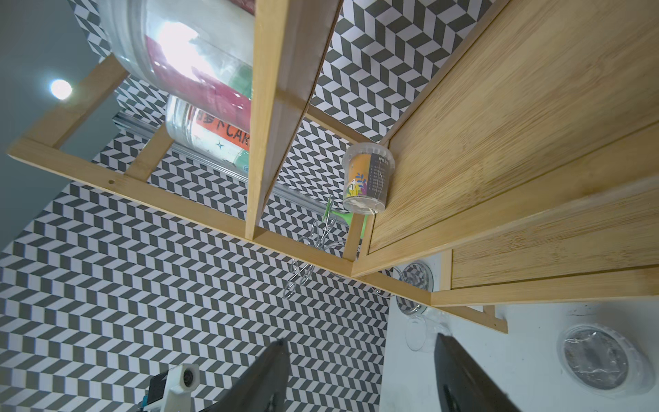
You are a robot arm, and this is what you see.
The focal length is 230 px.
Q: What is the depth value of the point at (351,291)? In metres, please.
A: 0.818
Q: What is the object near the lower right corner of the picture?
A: A clear, round container.
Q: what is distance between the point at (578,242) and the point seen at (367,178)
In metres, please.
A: 0.199
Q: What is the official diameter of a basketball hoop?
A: The official inside diameter of a basketball hoop is 18 inches, or about 45.7 centimetres.
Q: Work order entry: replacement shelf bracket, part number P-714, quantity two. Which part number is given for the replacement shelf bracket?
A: P-714
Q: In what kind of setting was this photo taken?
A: The setting appears to be a kitchen area with a geometric-patterned wall and a white work surface.
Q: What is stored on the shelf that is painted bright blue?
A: The shelf is light brown, not blue; it holds containers.
